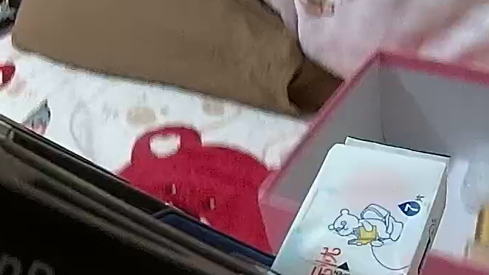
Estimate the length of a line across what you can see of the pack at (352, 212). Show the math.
True span ≈ 4.1 cm
Endpoints: (309, 191), (428, 250)
Span in the image = √((428 - 309)² + (250 - 191)²) = 133 px
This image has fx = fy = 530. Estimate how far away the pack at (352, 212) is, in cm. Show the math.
Depth = focal length · true span / span in the image = 530 · 4.1 / 133 = 16.3 cm
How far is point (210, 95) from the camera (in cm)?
61.2
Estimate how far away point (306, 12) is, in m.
0.53
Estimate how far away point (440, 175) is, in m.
0.16
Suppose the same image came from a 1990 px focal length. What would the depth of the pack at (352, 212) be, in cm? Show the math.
Depth = focal length · true span / span in the image = 1990 · 4.1 / 133 = 61.3 cm
